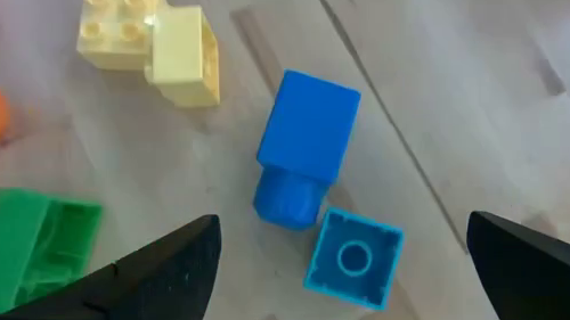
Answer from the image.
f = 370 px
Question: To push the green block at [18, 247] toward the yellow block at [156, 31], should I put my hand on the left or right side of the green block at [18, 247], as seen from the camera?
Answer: Left

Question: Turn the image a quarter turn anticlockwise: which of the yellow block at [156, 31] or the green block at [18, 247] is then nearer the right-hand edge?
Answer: The green block

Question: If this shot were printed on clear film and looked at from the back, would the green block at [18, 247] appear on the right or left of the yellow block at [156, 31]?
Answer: Right

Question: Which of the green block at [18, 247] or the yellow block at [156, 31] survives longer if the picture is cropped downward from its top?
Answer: The green block

